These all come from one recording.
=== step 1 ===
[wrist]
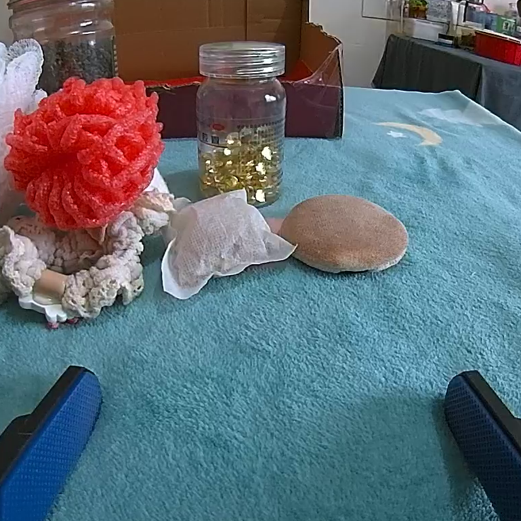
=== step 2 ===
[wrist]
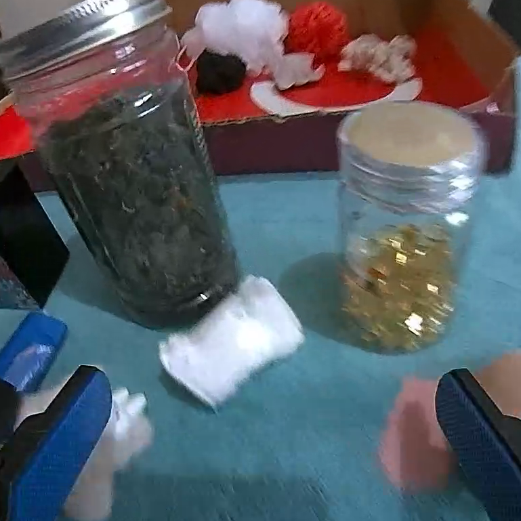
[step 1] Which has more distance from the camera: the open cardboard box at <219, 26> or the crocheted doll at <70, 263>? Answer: the open cardboard box
